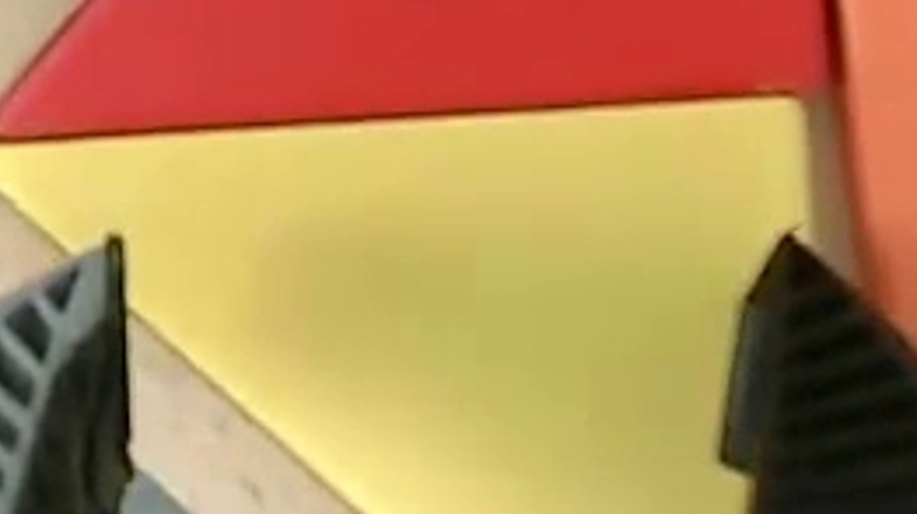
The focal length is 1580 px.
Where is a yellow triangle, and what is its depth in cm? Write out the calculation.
Position in the image: (474, 312)
Opposite edges: (330, 481), (666, 106)
Apparent span = √((666 - 330)² + (481 - 106)²) = 504 px
Real span ≈ 4.1 cm
Depth = focal length × real span / apparent span = 1580 × 4.1 / 504 = 12.9 cm
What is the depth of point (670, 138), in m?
0.12
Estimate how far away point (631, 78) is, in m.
0.12
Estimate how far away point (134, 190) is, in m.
0.13
